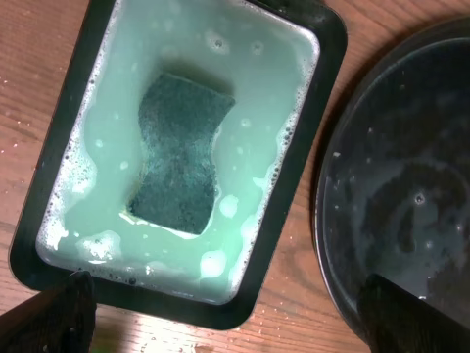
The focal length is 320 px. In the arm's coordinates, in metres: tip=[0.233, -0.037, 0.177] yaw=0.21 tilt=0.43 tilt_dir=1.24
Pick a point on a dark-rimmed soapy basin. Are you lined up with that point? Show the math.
Dark-rimmed soapy basin: at (59, 196)
Where the gripper would land: (178, 200)
Offset right in the image ≈ -0.092 m
Offset up in the image ≈ 0.002 m
Image right, in the arm's axes = (cos(yaw), sin(yaw)) = (cos(0.21), sin(0.21)) = (0.978, 0.208)
Image up, in the arm's axes = (-sin(yaw), cos(yaw)) = (-0.208, 0.978)
Move = offset right * image right + offset up * image up = -0.092 * (0.978, 0.208) + 0.002 * (-0.208, 0.978) = (-0.090, -0.017) m
Target = tip + move = (0.233, -0.037) + (-0.090, -0.017) = (0.143, -0.054) m
Distance to move = sqrt((-0.090)^2 + (-0.017)^2) = 0.092 m
Lined up (within 0.02 m)? 0.092 >= 0.02, so no
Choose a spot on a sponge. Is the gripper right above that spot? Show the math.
Sponge: at (181, 152)
Where the gripper would land: (178, 200)
Offset right in the image ≈ 0.003 m
Offset up in the image ≈ 0.038 m
Image right, in the arm's axes = (cos(yaw), sin(yaw)) = (cos(0.21), sin(0.21)) = (0.978, 0.208)
Image up, in the arm's axes = (-sin(yaw), cos(yaw)) = (-0.208, 0.978)
Move = offset right * image right + offset up * image up = 0.003 * (0.978, 0.208) + 0.038 * (-0.208, 0.978) = (-0.005, 0.038) m
Target = tip + move = (0.233, -0.037) + (-0.005, 0.038) = (0.228, 0.001) m
Distance to move = sqrt((-0.005)^2 + 0.038^2) = 0.038 m
Lined up (within 0.02 m)? 0.038 >= 0.02, so no
